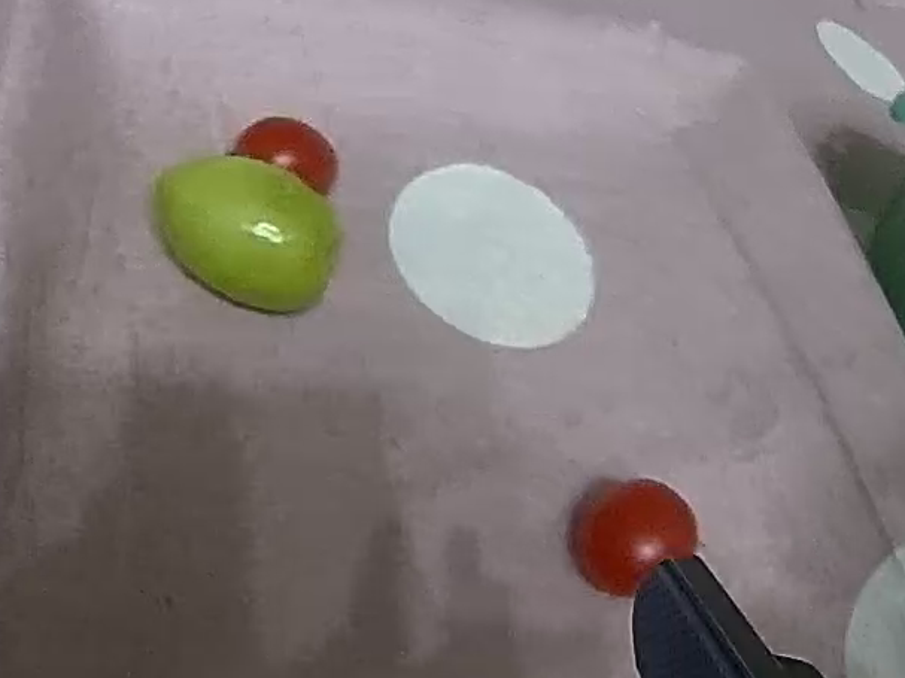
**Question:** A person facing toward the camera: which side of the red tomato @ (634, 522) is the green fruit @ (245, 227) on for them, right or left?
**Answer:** Right.

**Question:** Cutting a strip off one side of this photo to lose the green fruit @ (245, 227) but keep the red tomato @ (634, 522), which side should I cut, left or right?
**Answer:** Left.

